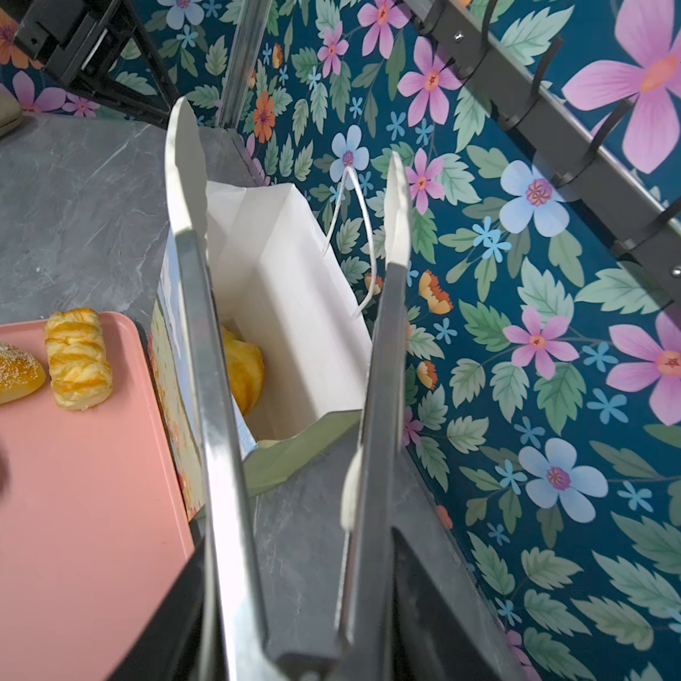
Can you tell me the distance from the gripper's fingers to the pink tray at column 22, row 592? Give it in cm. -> Approx. 39.1 centimeters.
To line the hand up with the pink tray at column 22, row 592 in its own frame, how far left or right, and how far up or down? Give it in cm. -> Left by 24.7 centimeters; down by 26.5 centimeters.
